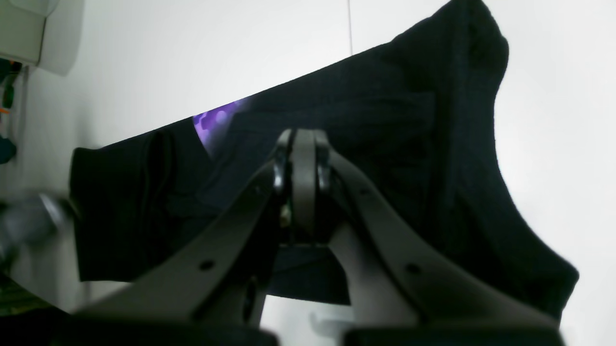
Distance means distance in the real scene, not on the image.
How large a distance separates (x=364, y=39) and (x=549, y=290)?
0.199m

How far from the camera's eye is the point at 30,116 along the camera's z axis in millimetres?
487

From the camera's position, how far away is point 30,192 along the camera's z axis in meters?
0.476

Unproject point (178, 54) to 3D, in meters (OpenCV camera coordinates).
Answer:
(-0.146, -0.134, 0.297)

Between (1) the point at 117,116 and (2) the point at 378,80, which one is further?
(1) the point at 117,116

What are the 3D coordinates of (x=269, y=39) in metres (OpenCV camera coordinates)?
(-0.035, -0.122, 0.240)

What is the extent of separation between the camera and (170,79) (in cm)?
30.2

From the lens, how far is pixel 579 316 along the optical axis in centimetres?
14.1

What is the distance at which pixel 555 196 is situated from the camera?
147mm

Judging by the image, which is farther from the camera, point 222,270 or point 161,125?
point 161,125

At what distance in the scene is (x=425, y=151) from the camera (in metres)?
0.162

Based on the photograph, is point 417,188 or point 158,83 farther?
point 158,83

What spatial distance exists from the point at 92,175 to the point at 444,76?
1.388 feet

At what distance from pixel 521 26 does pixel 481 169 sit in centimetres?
9.1

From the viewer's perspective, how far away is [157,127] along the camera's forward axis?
0.310 meters

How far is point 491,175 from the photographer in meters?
0.154

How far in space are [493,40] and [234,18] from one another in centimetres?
22.3
